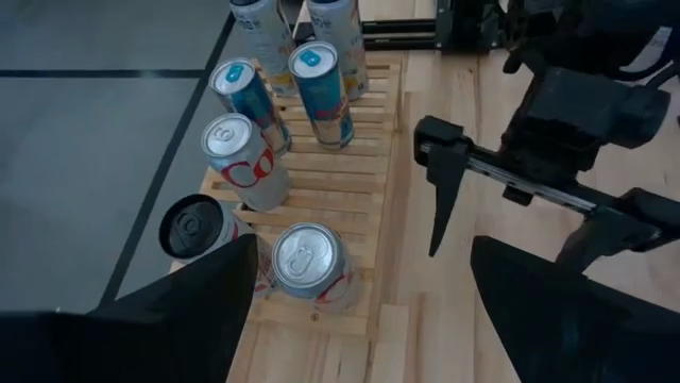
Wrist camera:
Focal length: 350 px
- If the image is covered over from the top downward, is the blue can seen at (x=237, y=84) hidden before the silver Diet Coke can seen at (x=202, y=225)?
= yes
- Using clock directions with 12 straight ahead, is the blue can seen at (x=237, y=84) nearer 3 o'clock or 9 o'clock for someone in front of the camera facing it?
= 3 o'clock
- Is the right half of the image free of the silver Diet Coke can seen at (x=202, y=225)?
= yes
- If someone said the camera shows the silver Diet Coke can seen at (x=202, y=225) on the gripper's right, would you agree or disagree?
= disagree
